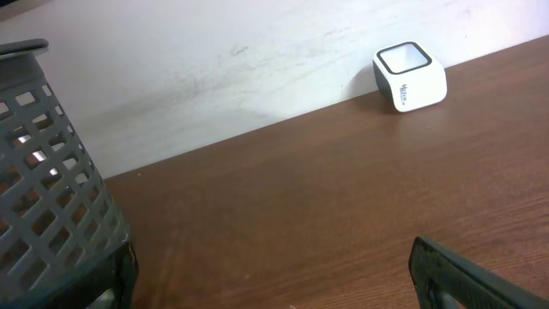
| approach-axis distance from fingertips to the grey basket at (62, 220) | 13.4 cm |
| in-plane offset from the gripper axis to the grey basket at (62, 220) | left by 20.0 cm, down by 9.6 cm |
